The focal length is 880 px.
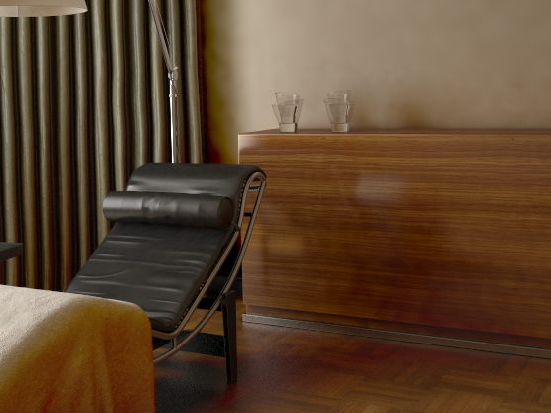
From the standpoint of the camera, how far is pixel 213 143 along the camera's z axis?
188 inches

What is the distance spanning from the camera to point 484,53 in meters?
4.06

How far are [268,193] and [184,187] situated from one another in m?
0.61

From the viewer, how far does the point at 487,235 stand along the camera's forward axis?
3.74 metres

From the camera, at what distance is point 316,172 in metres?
4.04

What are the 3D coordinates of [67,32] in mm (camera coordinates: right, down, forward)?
(-1051, -868, 4301)

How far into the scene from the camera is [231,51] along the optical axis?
464 cm

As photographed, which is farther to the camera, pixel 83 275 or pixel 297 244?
pixel 297 244

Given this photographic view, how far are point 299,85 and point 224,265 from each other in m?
1.07

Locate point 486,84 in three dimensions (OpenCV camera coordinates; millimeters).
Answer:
(976, -561, 4077)

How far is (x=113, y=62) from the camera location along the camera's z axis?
441 cm

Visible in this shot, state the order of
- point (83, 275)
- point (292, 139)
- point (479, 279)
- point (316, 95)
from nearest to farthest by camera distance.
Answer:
point (83, 275) < point (479, 279) < point (292, 139) < point (316, 95)

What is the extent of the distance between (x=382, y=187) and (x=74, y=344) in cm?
174

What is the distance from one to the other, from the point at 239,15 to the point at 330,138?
40.5 inches

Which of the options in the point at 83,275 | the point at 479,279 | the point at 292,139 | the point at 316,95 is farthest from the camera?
the point at 316,95

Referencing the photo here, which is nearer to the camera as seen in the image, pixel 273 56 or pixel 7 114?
pixel 7 114

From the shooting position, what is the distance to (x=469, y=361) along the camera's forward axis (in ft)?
12.1

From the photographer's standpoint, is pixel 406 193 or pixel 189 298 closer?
pixel 189 298

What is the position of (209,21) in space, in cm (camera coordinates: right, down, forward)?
(-35, -100, 468)

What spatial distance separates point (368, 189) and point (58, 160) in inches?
62.6

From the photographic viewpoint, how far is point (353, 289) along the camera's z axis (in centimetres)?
404

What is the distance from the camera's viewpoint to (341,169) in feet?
13.1

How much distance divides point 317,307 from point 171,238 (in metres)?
0.90
